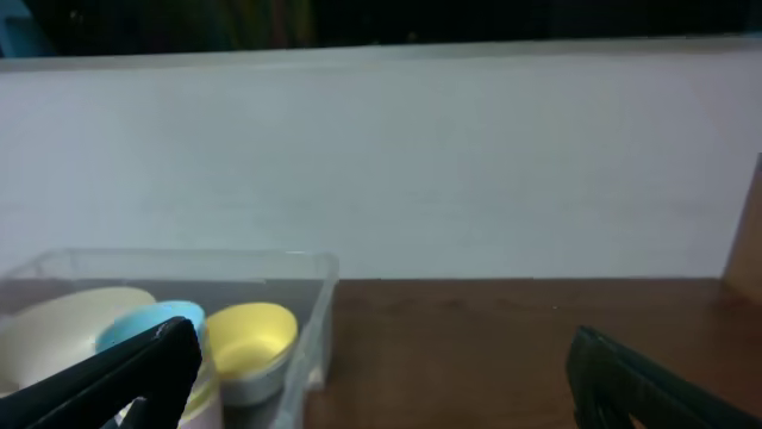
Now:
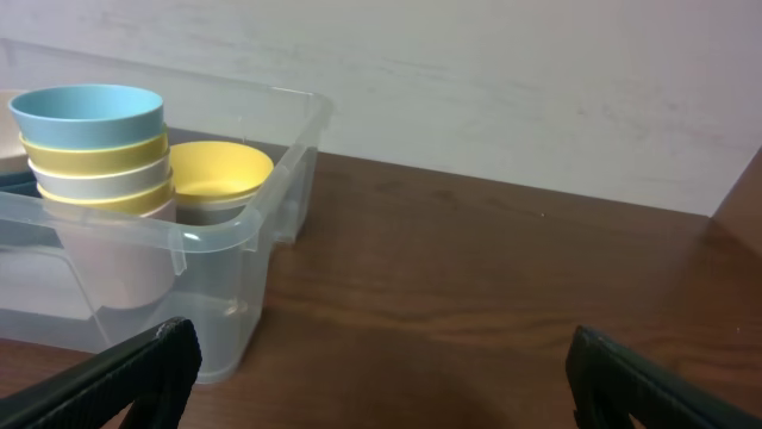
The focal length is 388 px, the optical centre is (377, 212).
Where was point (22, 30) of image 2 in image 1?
[77, 223]
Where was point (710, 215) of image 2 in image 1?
[718, 276]
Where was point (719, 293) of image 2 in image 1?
[742, 371]
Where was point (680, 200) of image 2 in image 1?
[684, 267]
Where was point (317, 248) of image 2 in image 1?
[344, 390]
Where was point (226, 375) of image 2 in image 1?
out of view
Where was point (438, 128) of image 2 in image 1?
[438, 242]
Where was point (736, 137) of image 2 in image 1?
[716, 203]
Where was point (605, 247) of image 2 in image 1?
[617, 335]
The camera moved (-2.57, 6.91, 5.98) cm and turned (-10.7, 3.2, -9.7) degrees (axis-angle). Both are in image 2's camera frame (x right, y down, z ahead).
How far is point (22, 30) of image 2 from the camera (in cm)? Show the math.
In image 1: (77, 223)
Lens distortion: small
Without the rotation = (77, 223) rotated by (10.7, -3.2, 9.7) degrees = (41, 92)
Shift in y = 92 - 30 = 62 px
Pixels from centre = 92 - 212 = -120 px
Depth = (focal length * move down - pixels from centre * move ahead) / shift = (388 * 6.91 - (-120) * 5.98) / 62 = (2681.08 - (-717.6)) / 62 = 3398.68 / 62 = 54.8 cm
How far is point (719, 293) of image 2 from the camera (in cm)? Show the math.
In image 1: (742, 371)
Lens distortion: small
Without the rotation = (742, 371) rotated by (10.7, -3.2, 9.7) degrees = (659, 337)
Shift in x = 659 - 719 = -60 px
Pixels from centre = 659 - 377 = 282 px
Depth = (focal length * move right - pixels from centre * move ahead) / shift = (388 * (-2.57) - 282 * 5.98) / (-60) = (-997.16 - 1686.36) / (-60) = -2683.52 / (-60) = 44.7 cm
